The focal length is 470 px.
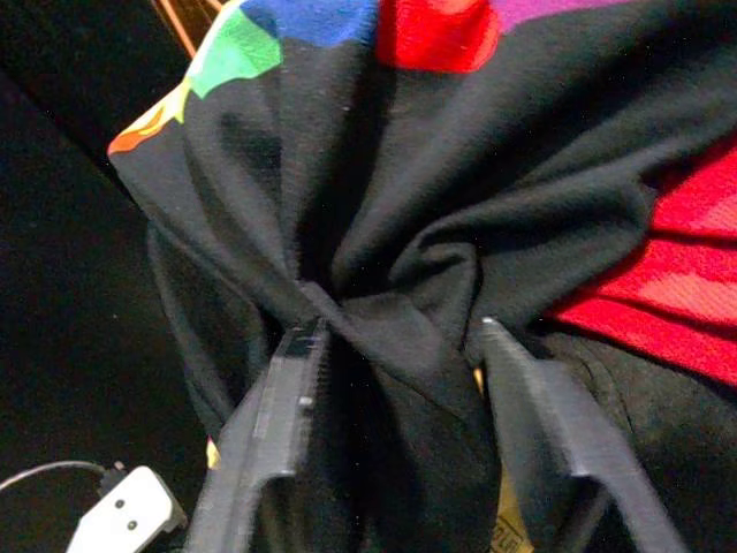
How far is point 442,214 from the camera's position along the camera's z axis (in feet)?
0.335

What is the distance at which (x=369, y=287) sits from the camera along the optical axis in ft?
0.359

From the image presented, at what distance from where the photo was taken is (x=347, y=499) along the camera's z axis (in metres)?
0.090

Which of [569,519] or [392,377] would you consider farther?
[392,377]

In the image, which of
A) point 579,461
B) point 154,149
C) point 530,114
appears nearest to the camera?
point 579,461

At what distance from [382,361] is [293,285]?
25 millimetres

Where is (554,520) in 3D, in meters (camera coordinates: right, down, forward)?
(0.028, 0.037, 0.070)

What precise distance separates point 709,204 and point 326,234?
76 millimetres

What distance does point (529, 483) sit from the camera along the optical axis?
0.259 ft

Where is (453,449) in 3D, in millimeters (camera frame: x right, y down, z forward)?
(17, 36, 94)

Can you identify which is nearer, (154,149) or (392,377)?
(392,377)

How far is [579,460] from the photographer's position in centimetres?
6.3

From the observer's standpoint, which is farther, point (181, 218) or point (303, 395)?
point (181, 218)

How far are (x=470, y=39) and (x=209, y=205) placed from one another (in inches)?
2.75

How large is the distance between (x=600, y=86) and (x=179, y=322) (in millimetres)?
106

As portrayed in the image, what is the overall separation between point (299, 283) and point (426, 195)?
32 millimetres

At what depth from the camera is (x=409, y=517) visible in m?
0.097

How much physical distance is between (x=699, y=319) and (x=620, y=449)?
0.038 meters

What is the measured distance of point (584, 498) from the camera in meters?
0.064

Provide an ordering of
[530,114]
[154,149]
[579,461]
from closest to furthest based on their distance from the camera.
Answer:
1. [579,461]
2. [530,114]
3. [154,149]

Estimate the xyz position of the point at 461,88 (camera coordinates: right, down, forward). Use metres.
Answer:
(0.019, -0.038, 0.095)

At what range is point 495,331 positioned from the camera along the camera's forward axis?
0.304 ft

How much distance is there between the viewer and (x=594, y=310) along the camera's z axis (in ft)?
0.325
